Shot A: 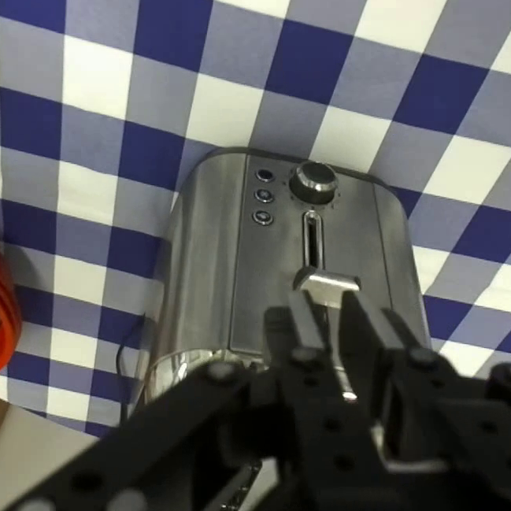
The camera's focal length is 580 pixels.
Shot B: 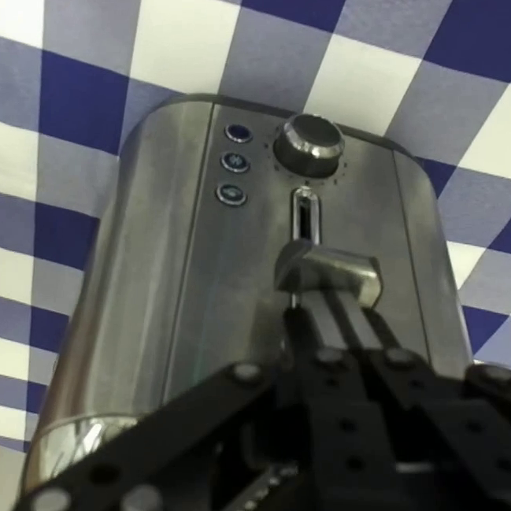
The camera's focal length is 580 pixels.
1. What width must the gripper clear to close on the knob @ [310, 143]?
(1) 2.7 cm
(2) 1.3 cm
1
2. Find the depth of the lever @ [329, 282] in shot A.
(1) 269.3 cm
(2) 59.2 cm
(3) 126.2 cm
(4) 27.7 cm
4
